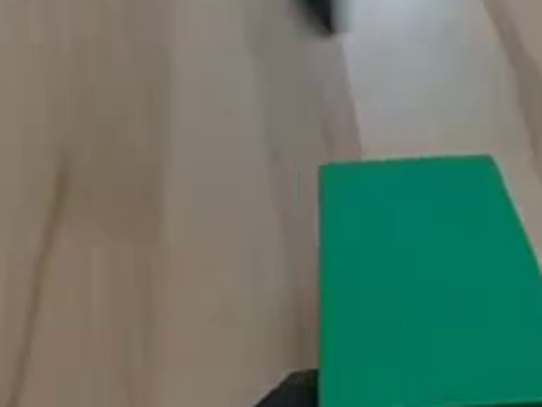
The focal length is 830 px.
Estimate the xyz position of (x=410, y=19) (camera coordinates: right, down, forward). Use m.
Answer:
(0.039, -0.050, 0.229)

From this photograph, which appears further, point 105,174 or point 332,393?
point 105,174

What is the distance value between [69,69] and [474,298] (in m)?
0.16

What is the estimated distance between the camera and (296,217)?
0.18m

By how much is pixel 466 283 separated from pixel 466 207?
0.065 ft

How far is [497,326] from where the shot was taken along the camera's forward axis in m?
0.09

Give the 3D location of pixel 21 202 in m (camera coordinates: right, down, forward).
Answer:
(-0.056, 0.000, 0.196)

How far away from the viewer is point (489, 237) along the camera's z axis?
0.364 ft

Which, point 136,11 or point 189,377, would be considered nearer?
point 189,377

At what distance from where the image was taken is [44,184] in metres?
0.20

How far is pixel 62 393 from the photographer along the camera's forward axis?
0.506 ft

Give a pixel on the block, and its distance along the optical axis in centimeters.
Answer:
(444, 319), 9.6 centimeters

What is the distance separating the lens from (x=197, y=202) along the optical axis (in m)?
0.19

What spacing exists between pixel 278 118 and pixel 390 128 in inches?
1.09

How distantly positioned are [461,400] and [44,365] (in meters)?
0.10

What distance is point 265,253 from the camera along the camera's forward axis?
6.78 inches

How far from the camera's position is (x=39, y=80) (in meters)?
0.23

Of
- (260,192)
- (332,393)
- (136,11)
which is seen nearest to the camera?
(332,393)
